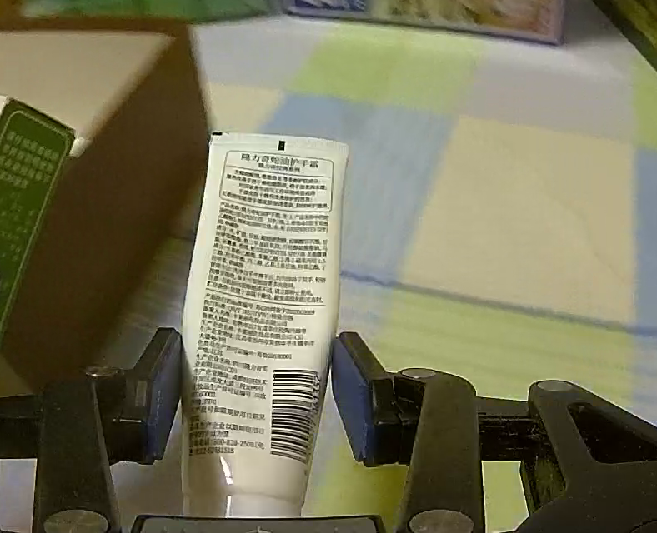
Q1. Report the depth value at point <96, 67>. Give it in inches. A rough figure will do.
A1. It's roughly 17 in from the lens.

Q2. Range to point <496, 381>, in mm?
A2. Roughly 324 mm.

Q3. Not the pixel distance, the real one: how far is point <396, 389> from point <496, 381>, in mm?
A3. They're about 236 mm apart.

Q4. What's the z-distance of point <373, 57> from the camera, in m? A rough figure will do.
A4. Maybe 0.54 m.

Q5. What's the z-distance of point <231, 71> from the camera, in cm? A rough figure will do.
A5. Somewhere near 54 cm.

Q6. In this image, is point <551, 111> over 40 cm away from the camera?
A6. Yes.

